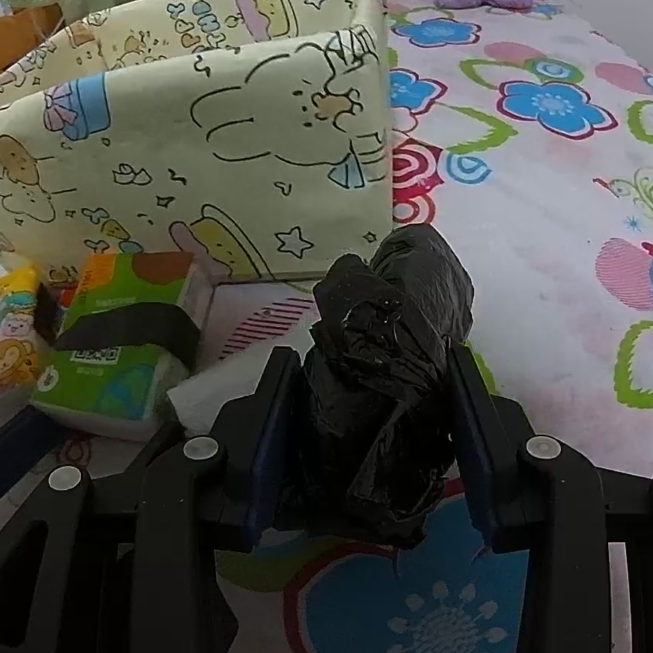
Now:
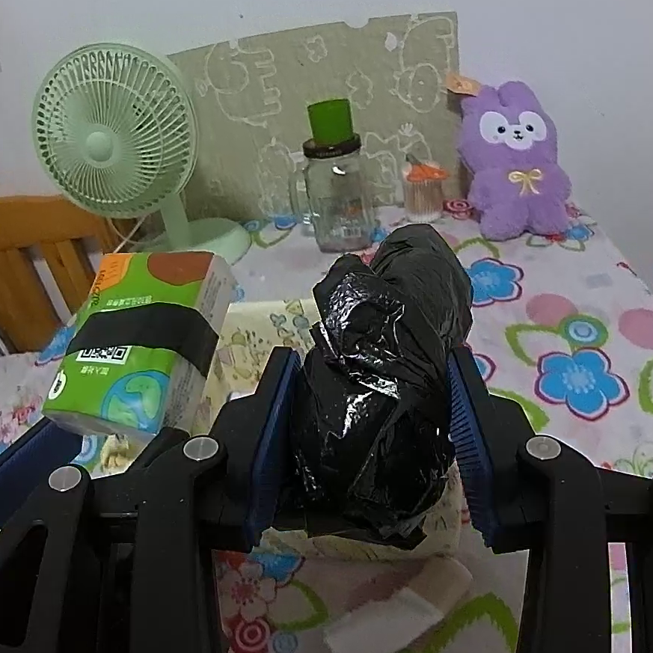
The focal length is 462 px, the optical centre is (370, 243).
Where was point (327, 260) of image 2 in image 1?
[262, 29]
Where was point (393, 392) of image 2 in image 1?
moved
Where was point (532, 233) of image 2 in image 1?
[492, 5]
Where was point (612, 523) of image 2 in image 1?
on the gripper
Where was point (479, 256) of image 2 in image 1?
[430, 17]
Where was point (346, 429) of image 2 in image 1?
moved
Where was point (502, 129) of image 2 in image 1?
out of view
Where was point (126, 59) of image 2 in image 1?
out of view
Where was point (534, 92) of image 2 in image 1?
out of view
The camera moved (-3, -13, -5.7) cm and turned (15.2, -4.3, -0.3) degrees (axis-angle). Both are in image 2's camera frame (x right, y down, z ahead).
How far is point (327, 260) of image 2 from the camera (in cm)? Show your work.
In image 1: (262, 29)
Lens distortion: too large to triangulate
Depth ~ 58.1 cm
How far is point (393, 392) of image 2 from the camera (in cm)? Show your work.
In image 1: it moved, so can't triangulate
Depth ~ 9.3 cm
